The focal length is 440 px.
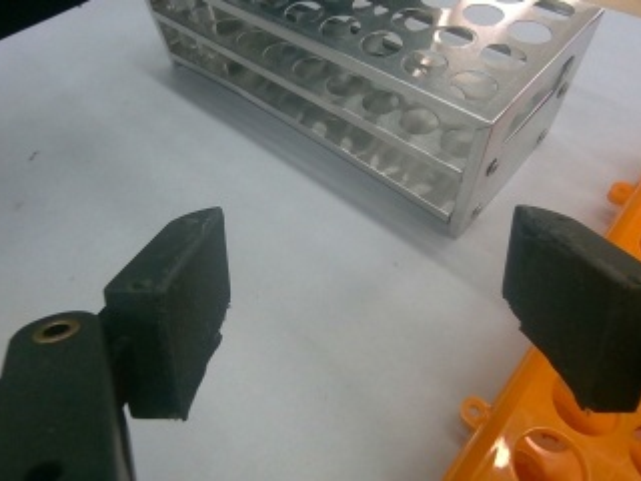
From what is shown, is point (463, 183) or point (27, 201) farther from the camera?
point (27, 201)

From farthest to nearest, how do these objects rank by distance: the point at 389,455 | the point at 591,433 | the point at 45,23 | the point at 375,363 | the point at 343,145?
the point at 45,23 > the point at 343,145 > the point at 375,363 > the point at 389,455 > the point at 591,433

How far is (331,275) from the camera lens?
211 mm

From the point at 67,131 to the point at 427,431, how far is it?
10.97 inches

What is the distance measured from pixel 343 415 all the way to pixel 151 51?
0.984 ft

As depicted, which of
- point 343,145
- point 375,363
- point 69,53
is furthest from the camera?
point 69,53

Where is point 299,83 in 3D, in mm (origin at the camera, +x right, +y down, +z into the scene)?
(-11, -83, 229)

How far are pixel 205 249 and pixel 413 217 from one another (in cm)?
15.6

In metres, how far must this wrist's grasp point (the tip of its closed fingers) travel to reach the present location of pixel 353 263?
0.102

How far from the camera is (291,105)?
252 mm

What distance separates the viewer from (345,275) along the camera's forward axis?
21.0 centimetres

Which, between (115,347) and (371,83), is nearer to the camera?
(115,347)

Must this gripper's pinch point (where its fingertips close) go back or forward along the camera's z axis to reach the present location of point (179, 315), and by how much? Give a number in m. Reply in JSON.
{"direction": "back", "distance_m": 0.037}

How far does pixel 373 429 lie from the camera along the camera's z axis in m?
0.170

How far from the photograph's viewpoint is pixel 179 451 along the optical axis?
172 millimetres

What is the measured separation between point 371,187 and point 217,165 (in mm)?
92

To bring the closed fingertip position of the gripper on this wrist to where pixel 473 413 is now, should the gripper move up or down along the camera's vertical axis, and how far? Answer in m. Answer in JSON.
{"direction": "down", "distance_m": 0.058}

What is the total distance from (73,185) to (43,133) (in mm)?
59

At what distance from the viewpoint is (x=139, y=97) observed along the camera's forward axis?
0.991 ft

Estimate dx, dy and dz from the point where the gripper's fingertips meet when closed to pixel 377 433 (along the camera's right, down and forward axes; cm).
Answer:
(1.0, 6.9, 5.7)

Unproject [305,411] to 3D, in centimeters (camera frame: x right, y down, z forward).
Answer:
(-0.6, 6.9, 17.6)

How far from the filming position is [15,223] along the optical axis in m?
0.245

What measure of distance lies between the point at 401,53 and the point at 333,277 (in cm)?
10.5

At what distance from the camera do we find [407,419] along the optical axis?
0.171 m

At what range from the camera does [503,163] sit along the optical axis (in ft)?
0.672

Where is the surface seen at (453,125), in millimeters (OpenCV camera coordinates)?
(57, -49, 183)

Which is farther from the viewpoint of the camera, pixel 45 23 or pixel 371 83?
pixel 45 23
